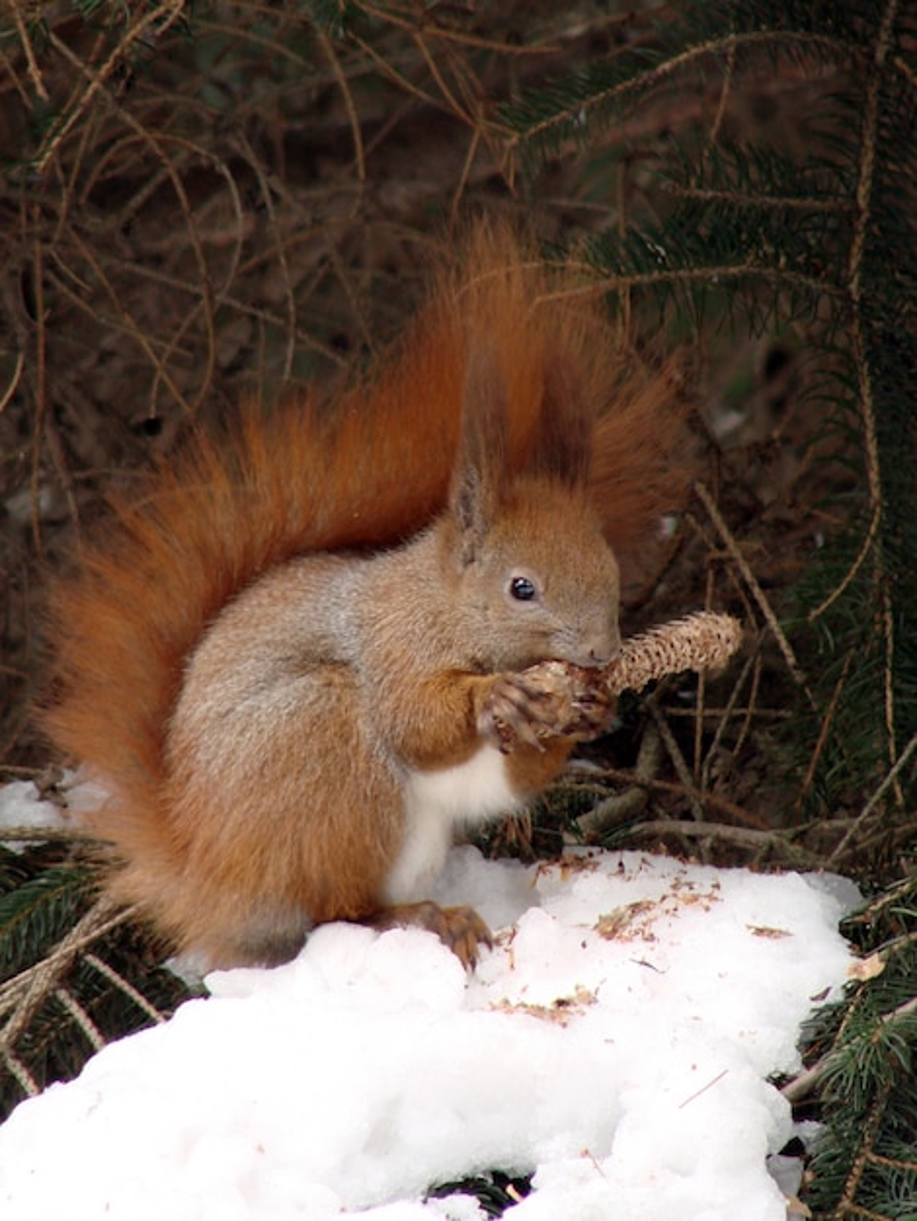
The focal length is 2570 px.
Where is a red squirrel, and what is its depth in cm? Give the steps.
Pixel: (359, 621)
Opposite edges: (137, 902), (594, 311)
Apparent span = √((594 − 137)² + (902 − 311)²) = 747 px
Physical span ≈ 21.5 cm
Depth = focal length × physical span ÷ apparent span = 2570 × 21.5 ÷ 747 = 74.0 cm
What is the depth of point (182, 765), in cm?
74.1
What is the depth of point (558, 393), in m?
0.726
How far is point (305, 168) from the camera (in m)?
0.972
